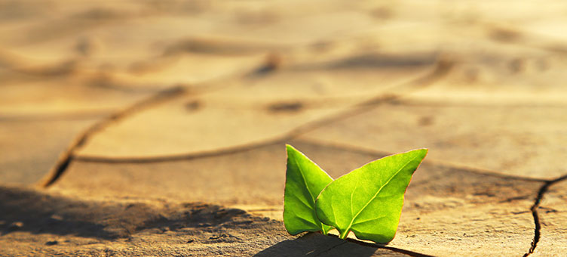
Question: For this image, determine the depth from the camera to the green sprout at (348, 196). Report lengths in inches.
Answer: about 10.8 in

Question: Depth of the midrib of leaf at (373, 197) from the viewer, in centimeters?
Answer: about 27.4 cm

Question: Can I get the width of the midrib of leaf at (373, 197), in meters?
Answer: about 0.001 m

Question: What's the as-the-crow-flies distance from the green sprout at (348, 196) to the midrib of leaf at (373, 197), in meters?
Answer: about 0.009 m

